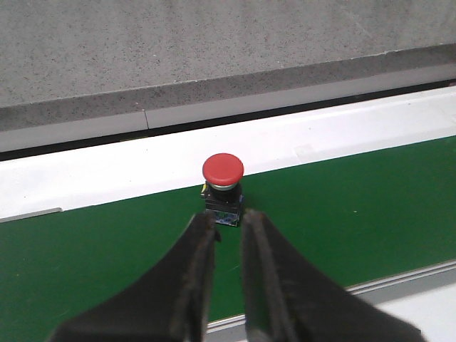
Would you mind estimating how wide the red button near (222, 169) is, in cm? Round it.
4cm

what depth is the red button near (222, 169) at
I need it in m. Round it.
0.31m

